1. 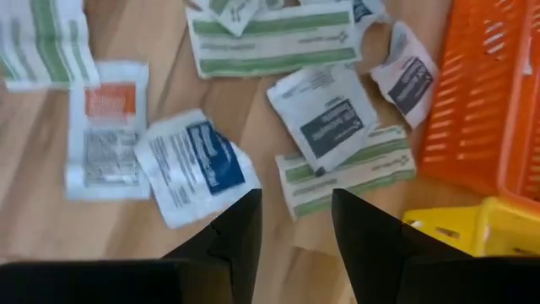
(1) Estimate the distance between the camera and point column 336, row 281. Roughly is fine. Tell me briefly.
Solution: Its depth is about 0.15 m.
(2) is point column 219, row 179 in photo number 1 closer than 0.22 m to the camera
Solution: yes
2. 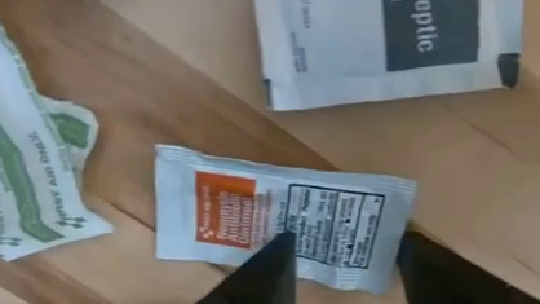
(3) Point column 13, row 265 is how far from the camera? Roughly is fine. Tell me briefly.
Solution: It's about 0.10 m away.
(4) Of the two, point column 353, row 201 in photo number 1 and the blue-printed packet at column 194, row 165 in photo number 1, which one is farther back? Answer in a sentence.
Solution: The blue-printed packet at column 194, row 165 in photo number 1 is further.
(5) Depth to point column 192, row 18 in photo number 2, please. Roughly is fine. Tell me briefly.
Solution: 0.08 m.
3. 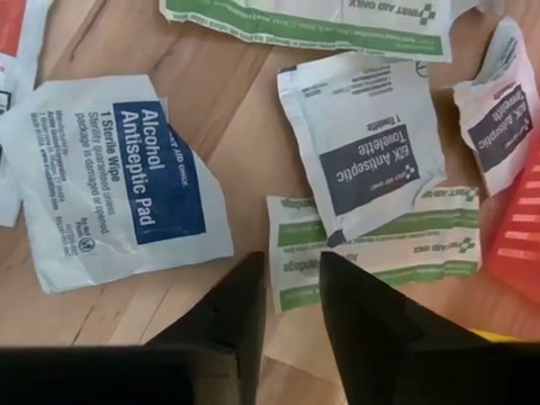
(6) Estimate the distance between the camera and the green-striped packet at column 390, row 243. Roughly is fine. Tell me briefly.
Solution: 0.13 m or so.
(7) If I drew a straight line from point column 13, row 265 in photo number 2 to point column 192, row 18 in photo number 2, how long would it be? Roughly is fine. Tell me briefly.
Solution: They're about 0.07 m apart.
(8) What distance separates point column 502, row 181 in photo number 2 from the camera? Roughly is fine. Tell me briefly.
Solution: About 0.08 m.
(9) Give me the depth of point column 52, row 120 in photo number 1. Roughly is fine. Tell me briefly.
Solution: The depth is 0.12 m.
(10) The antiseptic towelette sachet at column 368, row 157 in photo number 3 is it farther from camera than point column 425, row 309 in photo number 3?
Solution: yes
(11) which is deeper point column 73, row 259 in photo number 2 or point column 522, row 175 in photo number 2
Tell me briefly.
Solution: point column 73, row 259 in photo number 2
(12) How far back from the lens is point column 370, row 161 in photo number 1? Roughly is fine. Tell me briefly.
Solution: Around 0.16 m.
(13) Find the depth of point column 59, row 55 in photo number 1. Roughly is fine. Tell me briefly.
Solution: About 0.12 m.
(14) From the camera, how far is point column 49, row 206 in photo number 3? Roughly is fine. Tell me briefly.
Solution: Roughly 0.08 m from the viewpoint.
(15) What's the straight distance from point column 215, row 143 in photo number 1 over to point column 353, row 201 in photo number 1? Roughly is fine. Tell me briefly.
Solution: About 0.07 m apart.
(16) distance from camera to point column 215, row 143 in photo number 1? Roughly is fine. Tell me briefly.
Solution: Approximately 0.13 m.
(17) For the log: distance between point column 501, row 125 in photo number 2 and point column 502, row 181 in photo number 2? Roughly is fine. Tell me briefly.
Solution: About 0.01 m.
